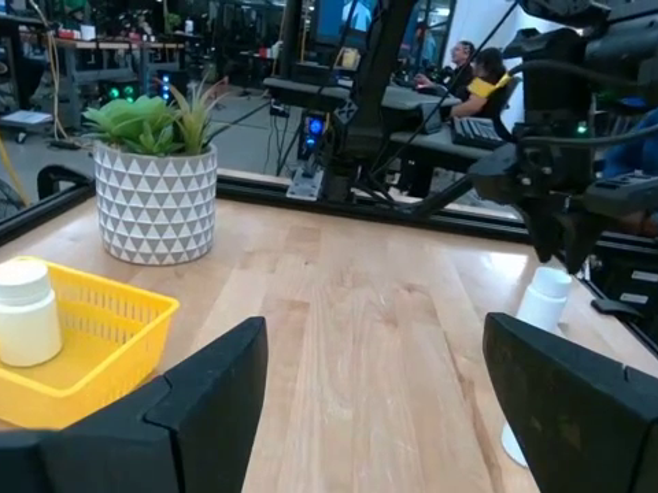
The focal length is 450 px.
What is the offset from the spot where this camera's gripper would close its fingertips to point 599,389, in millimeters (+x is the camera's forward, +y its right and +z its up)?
(-43, 30, -1)

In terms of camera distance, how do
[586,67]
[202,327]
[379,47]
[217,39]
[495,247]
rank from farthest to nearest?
1. [217,39]
2. [495,247]
3. [379,47]
4. [202,327]
5. [586,67]

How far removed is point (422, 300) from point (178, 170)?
0.310 metres

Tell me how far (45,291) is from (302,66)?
48.63 inches

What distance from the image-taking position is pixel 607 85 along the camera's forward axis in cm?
33.3

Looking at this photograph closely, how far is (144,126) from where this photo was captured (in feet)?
1.534

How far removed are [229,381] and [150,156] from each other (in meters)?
0.427

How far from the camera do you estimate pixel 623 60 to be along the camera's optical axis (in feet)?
1.037

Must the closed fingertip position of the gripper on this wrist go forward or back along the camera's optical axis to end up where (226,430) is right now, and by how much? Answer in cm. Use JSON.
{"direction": "back", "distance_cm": 3.2}

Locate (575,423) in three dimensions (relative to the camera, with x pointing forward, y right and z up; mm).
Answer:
(72, 40, -29)

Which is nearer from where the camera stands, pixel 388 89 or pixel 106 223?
pixel 106 223

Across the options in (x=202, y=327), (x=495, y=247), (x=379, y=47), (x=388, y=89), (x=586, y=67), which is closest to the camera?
(x=586, y=67)

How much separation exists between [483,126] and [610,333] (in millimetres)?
980

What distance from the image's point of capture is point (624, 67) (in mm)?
317

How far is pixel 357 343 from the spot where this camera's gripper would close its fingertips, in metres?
0.325

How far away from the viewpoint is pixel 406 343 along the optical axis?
17.22 inches

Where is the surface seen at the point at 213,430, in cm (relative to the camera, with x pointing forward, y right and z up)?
(7.1, -1.9, -3.0)

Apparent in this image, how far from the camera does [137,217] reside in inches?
18.75

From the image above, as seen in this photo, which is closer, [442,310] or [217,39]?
[442,310]

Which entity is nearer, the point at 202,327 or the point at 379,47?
the point at 202,327

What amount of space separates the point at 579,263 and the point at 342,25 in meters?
1.203

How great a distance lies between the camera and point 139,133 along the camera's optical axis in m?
0.471

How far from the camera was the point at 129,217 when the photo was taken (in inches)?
18.78

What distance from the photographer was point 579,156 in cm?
35.6

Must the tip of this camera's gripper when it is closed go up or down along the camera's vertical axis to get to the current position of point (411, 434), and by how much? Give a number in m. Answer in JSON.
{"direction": "down", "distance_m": 0.121}

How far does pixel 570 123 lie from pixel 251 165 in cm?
321.7

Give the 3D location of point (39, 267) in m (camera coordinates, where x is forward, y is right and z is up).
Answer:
(0.323, -0.212, -0.016)
